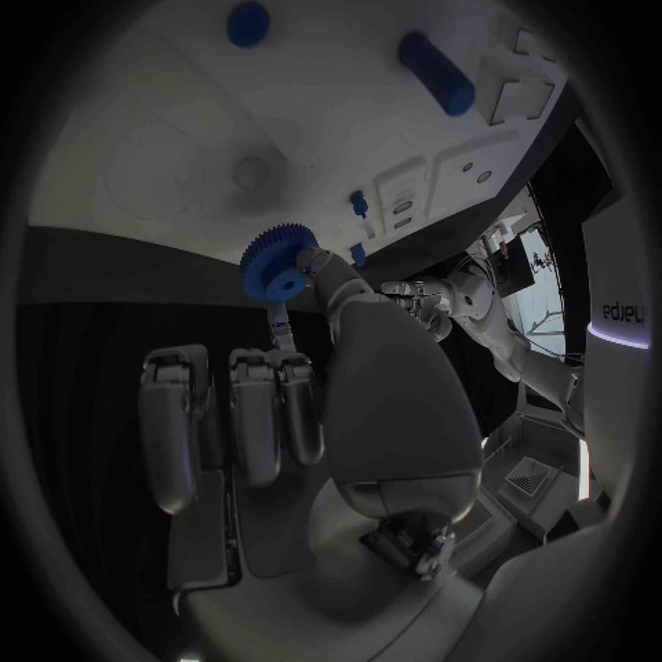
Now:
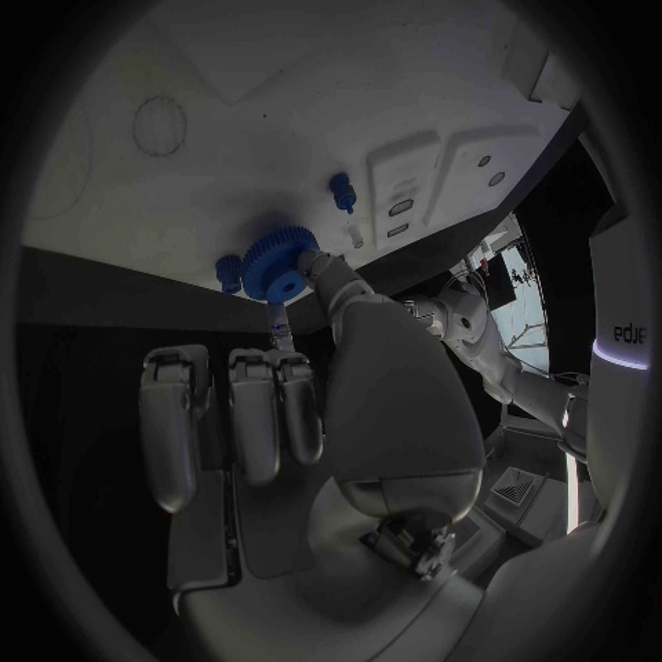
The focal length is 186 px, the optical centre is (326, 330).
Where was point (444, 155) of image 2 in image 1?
[433, 168]
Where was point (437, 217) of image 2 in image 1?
[436, 210]
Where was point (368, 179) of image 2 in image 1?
[376, 192]
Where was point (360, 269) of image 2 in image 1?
[373, 254]
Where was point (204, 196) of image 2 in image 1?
[269, 210]
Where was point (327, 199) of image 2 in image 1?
[348, 208]
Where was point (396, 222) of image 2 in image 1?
[400, 217]
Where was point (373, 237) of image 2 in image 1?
[383, 229]
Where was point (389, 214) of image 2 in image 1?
[394, 212]
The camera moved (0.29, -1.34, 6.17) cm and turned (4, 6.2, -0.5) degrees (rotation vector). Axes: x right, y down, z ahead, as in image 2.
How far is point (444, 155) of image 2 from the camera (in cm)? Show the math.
Same point in image 1: (433, 168)
Lens distortion: too large to triangulate
Depth ≈ 9.8 cm
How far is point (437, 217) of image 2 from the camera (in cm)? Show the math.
Same point in image 1: (436, 210)
Lens distortion: too large to triangulate
Depth ≈ 17.7 cm
